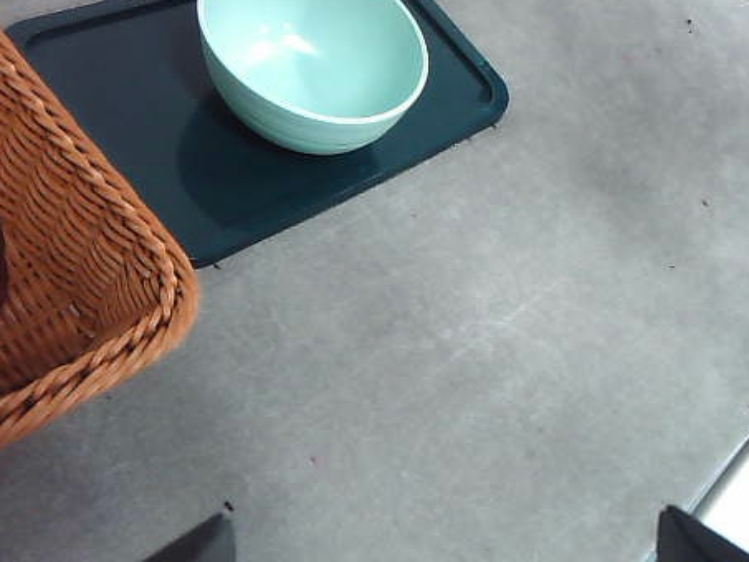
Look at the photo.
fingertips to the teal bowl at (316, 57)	398 millimeters
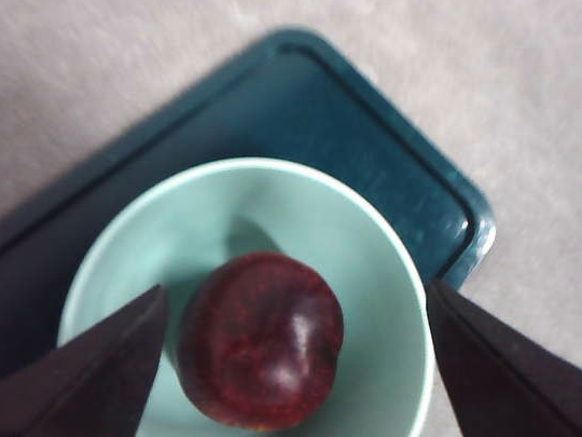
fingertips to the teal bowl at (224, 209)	88 millimeters
